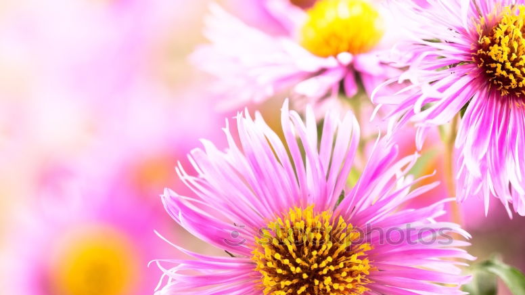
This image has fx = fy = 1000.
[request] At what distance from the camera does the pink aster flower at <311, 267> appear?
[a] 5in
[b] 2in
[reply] a
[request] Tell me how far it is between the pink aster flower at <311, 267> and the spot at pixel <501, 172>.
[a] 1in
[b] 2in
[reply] a
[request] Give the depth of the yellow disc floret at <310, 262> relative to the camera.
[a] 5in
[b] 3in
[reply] a
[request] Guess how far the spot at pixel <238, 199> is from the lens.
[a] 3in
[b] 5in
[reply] b
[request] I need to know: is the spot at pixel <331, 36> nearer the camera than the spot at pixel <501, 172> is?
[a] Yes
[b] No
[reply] b
